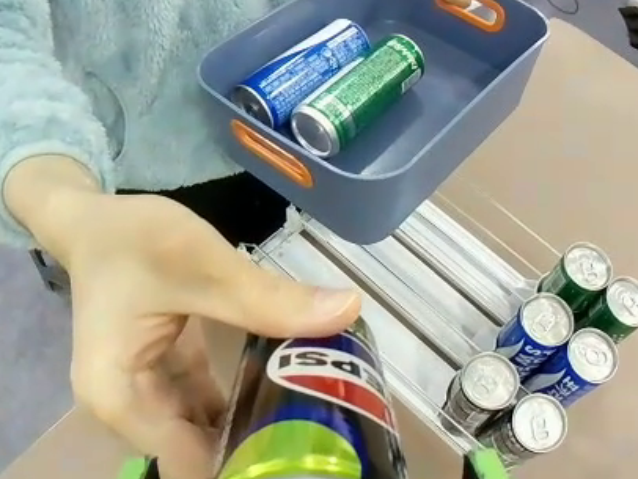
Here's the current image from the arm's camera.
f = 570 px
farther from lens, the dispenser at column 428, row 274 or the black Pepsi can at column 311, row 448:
the dispenser
